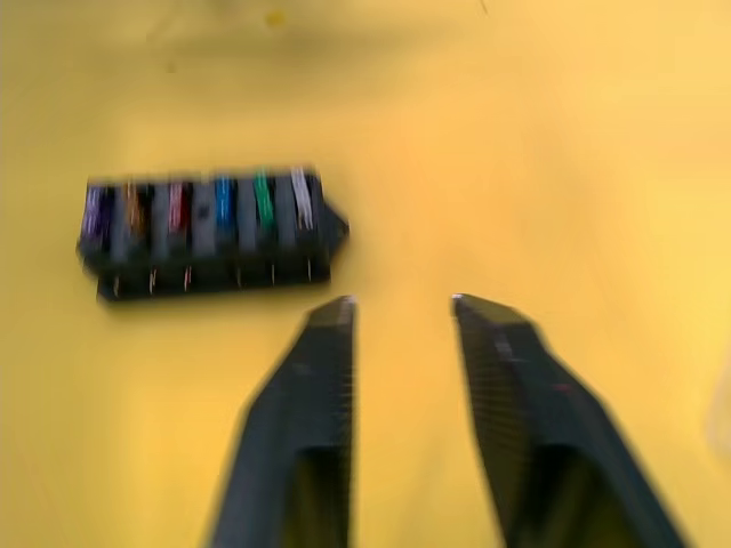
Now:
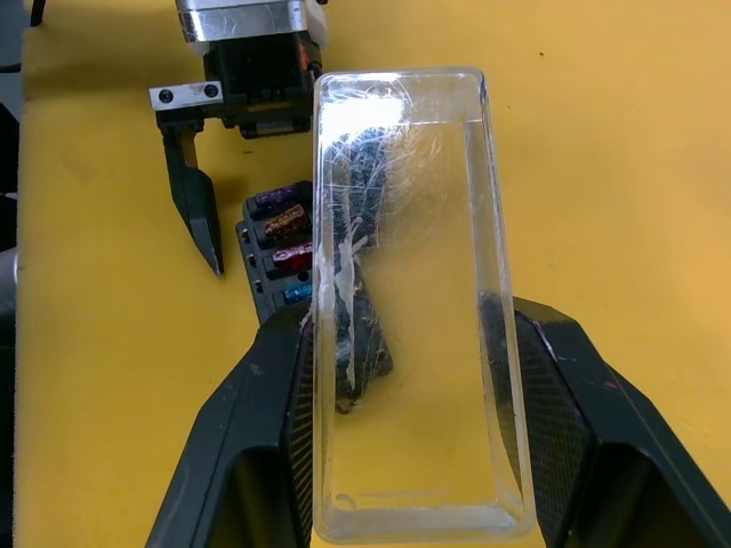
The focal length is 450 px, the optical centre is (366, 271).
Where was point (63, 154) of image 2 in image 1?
out of view
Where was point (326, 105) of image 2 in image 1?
out of view
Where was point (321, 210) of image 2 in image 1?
moved
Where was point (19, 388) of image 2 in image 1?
out of view
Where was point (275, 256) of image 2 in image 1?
moved
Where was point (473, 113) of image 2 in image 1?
out of view
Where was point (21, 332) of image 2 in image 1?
out of view
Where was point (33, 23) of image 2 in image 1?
out of view
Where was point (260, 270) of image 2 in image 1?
moved
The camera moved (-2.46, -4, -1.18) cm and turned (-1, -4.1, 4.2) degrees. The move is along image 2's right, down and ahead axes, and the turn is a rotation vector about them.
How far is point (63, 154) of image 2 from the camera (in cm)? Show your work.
Match in image 1: out of view, so can't triangulate
Depth ≈ 24.2 cm
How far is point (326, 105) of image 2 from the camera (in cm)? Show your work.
Match in image 1: out of view, so can't triangulate
Depth ≈ 10.3 cm
